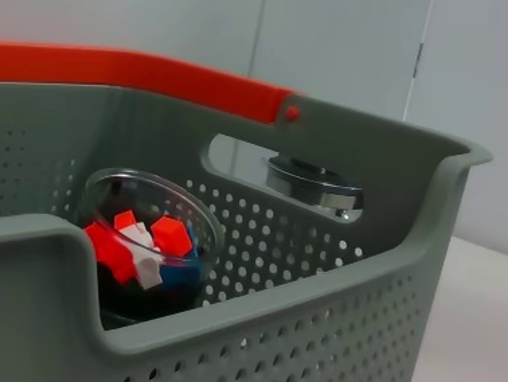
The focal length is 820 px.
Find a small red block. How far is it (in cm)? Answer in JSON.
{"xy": [172, 240], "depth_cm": 39.7}
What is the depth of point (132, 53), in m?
0.538
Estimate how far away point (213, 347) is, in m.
0.247
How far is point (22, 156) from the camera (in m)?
0.500
